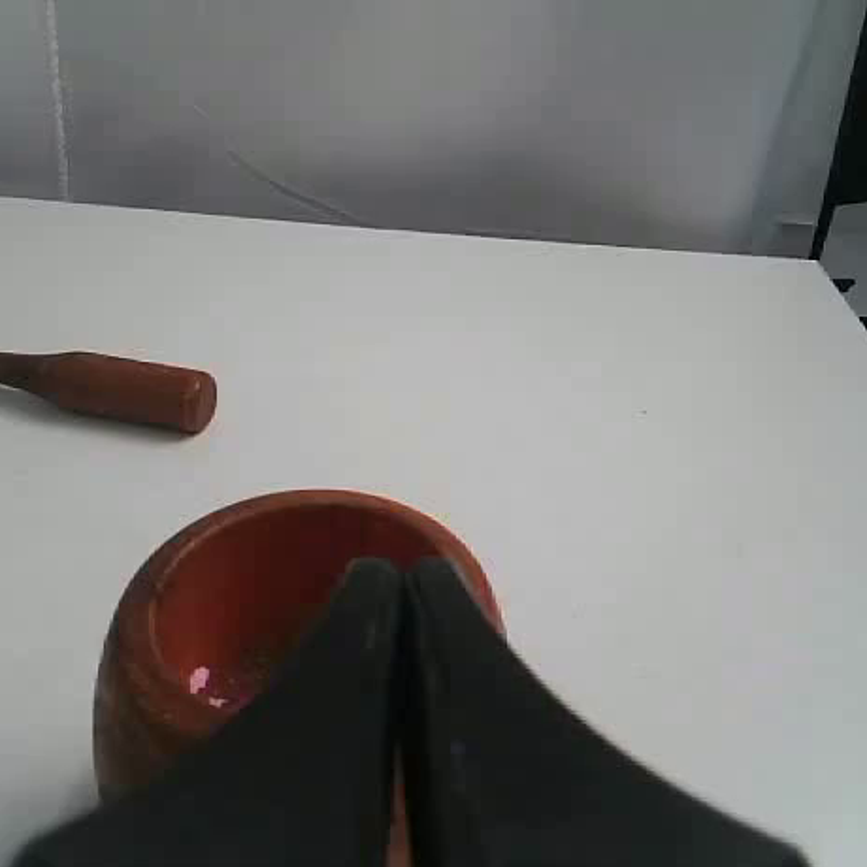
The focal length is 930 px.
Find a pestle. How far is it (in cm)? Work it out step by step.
Pixel: (76, 383)
Endpoints: (66, 412), (78, 351)
Size in pixels = √((78 − 66)² + (412 − 351)²) = 62 px
Actual size ≈ 3.1 cm
Depth = focal length × actual size ÷ size in pixels = 930 × 3.1 ÷ 62 = 46.5 cm
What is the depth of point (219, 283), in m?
0.603
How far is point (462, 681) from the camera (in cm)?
8.5
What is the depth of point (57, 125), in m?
0.737
